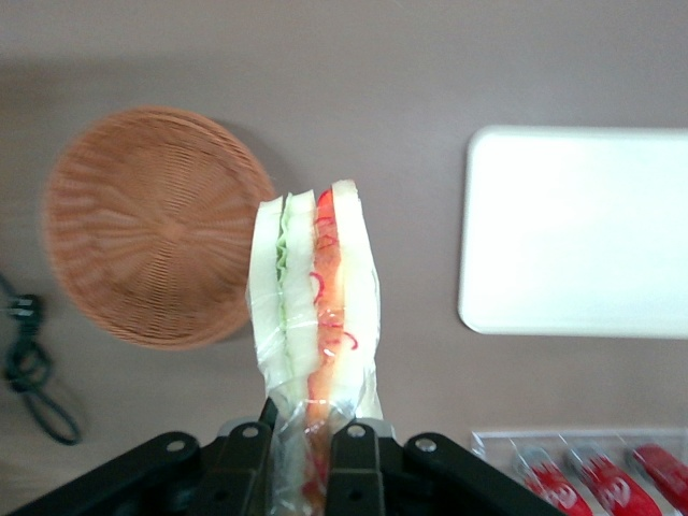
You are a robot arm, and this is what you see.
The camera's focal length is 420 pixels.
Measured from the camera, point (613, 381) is 58.0 cm away.
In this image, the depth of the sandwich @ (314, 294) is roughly 15.1 cm.
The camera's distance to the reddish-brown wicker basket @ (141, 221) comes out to 53.9 cm.
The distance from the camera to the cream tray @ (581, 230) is 54.5 cm.
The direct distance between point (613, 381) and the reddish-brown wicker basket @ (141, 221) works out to 67.7 cm.
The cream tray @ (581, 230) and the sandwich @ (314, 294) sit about 50.9 cm from each other.
